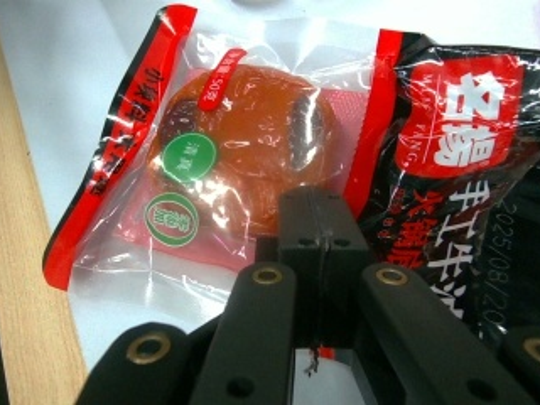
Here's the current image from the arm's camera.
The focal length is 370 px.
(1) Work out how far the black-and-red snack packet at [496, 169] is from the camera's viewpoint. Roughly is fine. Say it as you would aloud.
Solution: One hundred seven millimetres
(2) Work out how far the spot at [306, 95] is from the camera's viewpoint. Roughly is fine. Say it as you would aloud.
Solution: One hundred fourteen millimetres
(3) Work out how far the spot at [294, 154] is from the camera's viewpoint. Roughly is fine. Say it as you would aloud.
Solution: One hundred eight millimetres
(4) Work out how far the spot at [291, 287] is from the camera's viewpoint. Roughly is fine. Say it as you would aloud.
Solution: Sixty-six millimetres
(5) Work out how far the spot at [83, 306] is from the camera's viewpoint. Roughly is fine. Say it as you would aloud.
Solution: One hundred twenty-two millimetres
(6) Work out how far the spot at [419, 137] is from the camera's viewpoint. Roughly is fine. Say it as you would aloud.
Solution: One hundred twelve millimetres
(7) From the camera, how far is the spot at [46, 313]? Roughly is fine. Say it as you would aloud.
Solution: One hundred forty-five millimetres
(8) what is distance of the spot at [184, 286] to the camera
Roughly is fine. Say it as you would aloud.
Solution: One hundred nineteen millimetres
